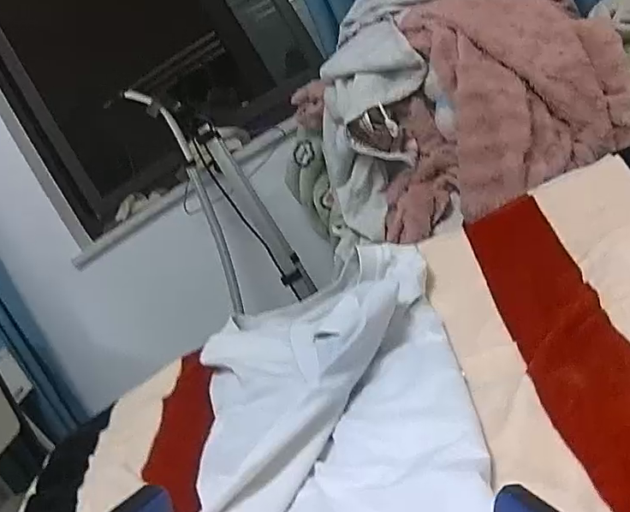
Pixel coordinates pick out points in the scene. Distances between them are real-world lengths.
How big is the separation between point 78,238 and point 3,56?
0.693 meters

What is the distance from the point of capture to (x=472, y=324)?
22.57 inches

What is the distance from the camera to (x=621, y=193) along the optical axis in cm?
63.1

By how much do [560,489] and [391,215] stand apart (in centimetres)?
107.1

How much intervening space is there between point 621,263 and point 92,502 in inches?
22.70

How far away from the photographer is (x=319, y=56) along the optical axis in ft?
6.222

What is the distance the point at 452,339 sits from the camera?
564 millimetres

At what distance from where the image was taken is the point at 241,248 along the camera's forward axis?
1.770m

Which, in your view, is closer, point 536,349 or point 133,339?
point 536,349

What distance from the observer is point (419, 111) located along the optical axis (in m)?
1.332

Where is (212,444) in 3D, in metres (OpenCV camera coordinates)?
(-0.099, 0.178, 0.583)

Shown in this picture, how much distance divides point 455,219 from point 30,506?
3.239 ft

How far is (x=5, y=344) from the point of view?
1.912 m

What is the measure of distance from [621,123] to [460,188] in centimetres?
37.5

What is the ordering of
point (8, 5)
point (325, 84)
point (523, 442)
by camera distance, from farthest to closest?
point (8, 5) > point (325, 84) > point (523, 442)

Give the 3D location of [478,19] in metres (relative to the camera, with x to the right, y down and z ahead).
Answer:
(0.331, -0.499, 1.231)

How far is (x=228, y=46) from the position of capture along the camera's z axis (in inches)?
76.01

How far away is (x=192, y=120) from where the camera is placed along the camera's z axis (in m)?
1.577

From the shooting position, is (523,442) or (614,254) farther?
(614,254)

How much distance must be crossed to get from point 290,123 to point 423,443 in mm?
1505

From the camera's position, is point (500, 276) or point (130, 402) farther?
point (130, 402)

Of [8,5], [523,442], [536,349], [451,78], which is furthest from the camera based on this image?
[8,5]

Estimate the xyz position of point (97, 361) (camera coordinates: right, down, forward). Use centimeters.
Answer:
(-73.7, 34.1, 204.3)
